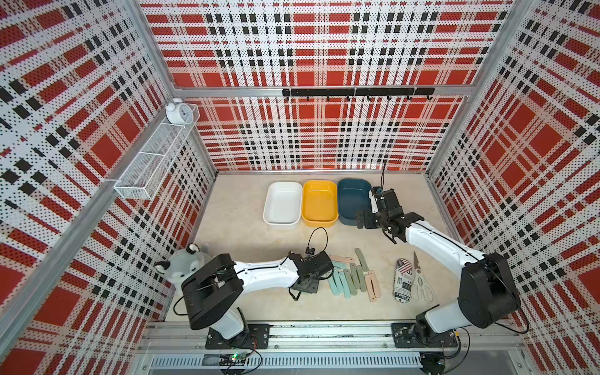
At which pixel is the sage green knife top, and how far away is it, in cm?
(357, 251), 95.3 cm
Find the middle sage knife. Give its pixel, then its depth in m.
(353, 273), 0.881 m
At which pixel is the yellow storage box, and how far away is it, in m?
(319, 207), 1.085 m
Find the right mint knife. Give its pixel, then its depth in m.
(347, 294), 0.835 m
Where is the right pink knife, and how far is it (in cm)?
(373, 289), 84.0 cm
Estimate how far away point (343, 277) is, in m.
0.871
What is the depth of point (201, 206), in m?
1.160
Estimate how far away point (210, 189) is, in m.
1.234
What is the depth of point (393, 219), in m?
0.653
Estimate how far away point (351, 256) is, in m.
0.935
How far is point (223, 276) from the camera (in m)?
0.490
